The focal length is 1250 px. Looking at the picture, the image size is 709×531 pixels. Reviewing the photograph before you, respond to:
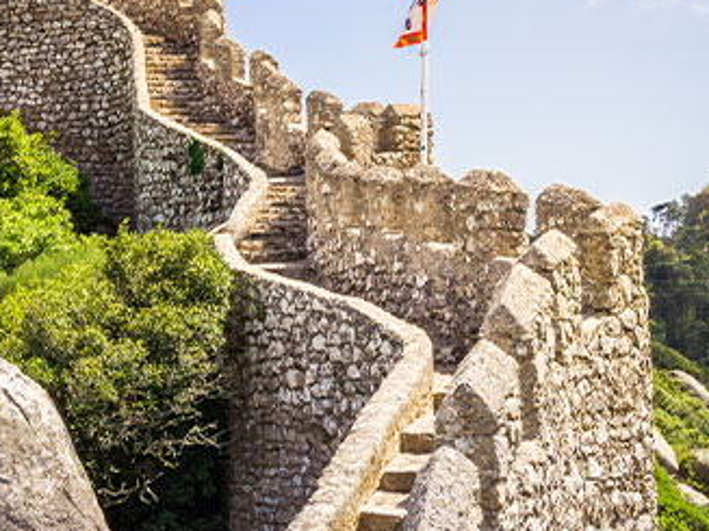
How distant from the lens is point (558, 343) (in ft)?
26.5

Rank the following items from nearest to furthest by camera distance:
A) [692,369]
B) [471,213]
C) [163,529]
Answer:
[471,213]
[163,529]
[692,369]

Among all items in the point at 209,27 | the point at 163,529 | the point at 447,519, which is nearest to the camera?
the point at 447,519

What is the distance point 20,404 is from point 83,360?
1.67m

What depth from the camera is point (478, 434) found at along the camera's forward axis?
6651mm

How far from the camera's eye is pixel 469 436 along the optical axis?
666 centimetres

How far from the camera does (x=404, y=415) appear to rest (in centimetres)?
843

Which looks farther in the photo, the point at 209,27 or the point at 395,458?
the point at 209,27

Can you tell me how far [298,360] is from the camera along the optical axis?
1143 cm

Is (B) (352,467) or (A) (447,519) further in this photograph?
(B) (352,467)

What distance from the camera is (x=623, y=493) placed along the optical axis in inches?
383

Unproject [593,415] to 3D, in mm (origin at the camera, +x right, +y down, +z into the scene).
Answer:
(1724, 1081, 8970)

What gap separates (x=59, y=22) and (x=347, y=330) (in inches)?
497

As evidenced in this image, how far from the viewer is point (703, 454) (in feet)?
77.4

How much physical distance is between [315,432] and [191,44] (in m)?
11.4

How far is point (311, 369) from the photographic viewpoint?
36.7 feet

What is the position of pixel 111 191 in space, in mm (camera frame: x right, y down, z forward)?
(-3870, -1176, 20086)

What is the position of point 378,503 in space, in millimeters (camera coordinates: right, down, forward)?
(148, 1471, 7703)

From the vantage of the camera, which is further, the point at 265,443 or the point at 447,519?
the point at 265,443

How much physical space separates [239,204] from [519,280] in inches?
298

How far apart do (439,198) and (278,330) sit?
222 cm

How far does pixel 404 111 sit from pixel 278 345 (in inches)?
181

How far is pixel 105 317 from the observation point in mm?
12110
